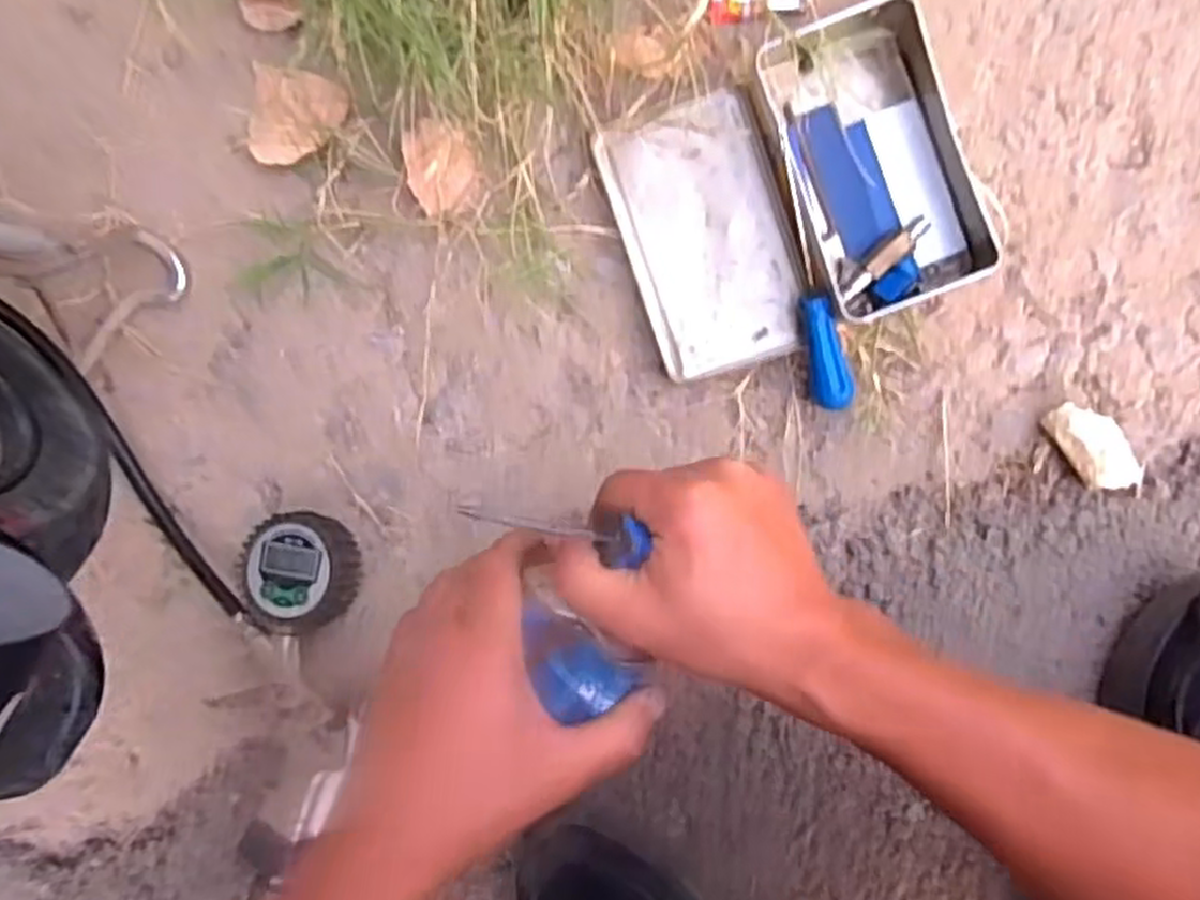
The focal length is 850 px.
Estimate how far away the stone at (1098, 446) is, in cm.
54.4
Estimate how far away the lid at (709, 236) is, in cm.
55.3
